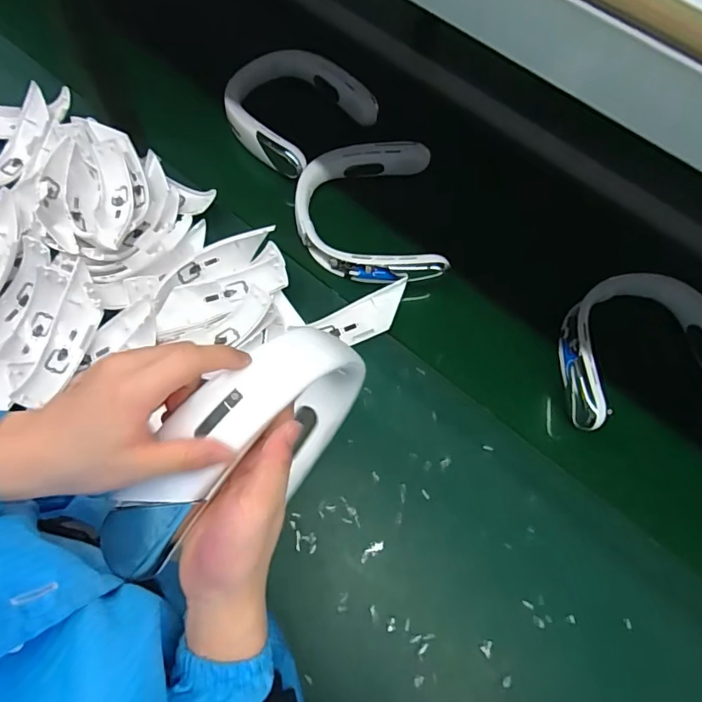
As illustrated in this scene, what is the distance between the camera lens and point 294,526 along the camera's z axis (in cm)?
54.9

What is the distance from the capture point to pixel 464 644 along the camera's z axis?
1.765 feet

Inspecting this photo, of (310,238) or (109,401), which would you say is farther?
(310,238)

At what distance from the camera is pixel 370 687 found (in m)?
0.509

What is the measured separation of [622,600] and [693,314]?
0.363 m

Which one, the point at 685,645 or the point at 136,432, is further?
the point at 685,645

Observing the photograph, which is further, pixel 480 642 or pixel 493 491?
pixel 493 491

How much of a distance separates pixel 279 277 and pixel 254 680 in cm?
43.4

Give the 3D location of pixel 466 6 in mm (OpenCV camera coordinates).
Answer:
(63, -192, 272)

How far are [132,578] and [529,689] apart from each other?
43.8 cm

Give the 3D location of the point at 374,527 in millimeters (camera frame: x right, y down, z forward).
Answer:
(25, 200, 565)

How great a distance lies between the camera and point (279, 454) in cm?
28.4

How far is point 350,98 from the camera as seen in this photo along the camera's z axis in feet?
2.471

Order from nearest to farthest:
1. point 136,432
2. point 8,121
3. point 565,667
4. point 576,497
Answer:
point 136,432
point 565,667
point 576,497
point 8,121

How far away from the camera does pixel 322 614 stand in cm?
53.3

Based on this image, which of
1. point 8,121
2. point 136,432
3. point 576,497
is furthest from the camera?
point 8,121

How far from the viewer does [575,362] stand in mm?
636

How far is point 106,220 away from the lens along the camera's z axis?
0.621 meters

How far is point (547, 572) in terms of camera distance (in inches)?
22.56

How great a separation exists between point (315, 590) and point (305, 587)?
0.012m

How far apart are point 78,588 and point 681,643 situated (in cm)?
60.1

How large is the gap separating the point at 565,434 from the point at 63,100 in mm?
853

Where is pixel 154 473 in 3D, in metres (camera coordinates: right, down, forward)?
(-0.114, 0.071, 0.276)
